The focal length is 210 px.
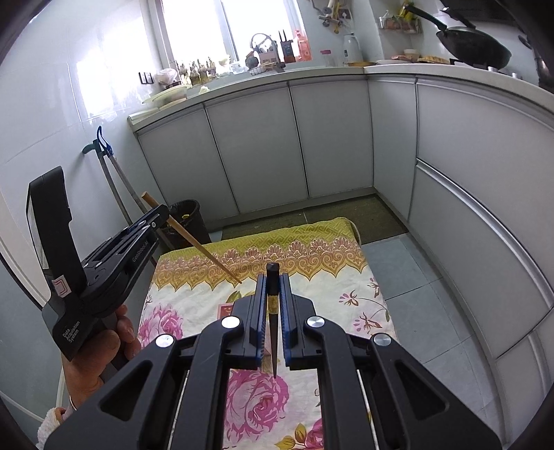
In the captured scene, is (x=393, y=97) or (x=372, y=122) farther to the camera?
(x=372, y=122)

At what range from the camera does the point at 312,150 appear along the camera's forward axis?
3.354ft

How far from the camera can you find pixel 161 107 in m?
0.993

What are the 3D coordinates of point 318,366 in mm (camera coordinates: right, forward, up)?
(16, 64, -49)

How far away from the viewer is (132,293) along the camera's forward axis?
2.276 feet

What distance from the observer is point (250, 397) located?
0.293 metres

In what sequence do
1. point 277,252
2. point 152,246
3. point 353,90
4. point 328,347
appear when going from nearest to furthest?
point 328,347 < point 152,246 < point 277,252 < point 353,90

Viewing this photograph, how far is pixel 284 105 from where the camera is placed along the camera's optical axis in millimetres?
873

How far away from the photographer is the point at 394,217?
1037 mm

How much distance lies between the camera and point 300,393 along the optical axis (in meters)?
0.286

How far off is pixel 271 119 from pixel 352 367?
1027 mm

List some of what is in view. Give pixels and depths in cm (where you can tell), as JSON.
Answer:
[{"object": "small table", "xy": [312, 260], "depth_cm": 52.6}, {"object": "pink basket", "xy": [225, 309]}, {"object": "dark chopstick", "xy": [273, 305]}]

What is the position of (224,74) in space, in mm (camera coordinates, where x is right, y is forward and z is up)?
(-354, 1216, 1110)

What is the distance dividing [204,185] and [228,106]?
0.435m

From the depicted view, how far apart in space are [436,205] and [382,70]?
0.588 metres

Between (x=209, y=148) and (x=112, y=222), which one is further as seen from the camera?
(x=209, y=148)

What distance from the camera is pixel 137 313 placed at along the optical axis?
2.242 feet

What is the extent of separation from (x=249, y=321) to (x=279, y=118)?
1.002 m
